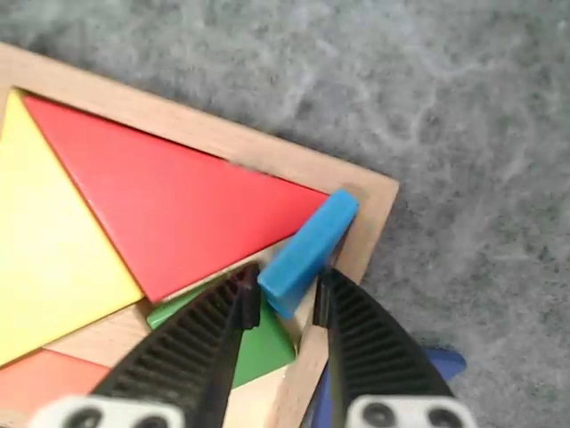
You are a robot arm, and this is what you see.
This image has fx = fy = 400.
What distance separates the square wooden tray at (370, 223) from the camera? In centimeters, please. 12.4 cm.
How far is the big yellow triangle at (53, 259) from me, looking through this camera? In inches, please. 4.9 in or so.
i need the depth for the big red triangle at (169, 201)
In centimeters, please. 12.0 cm from the camera.
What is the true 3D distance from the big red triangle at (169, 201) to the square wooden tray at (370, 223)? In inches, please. Estimated: 2.4 in.
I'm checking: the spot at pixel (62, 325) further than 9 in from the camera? No
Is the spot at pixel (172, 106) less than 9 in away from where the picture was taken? Yes
